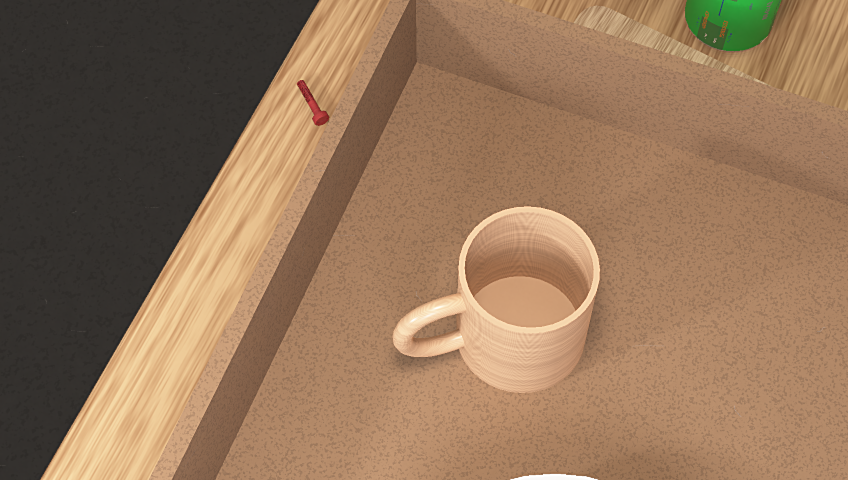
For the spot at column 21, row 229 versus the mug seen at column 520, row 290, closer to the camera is the mug seen at column 520, row 290.
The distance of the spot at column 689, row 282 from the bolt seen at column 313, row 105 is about 0.238 meters.
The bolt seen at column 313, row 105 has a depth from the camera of 0.868 meters.
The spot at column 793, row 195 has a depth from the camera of 0.843 meters.
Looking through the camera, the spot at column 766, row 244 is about 0.829 meters away.
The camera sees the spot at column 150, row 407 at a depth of 0.790 meters.
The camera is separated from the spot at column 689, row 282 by 0.818 meters.
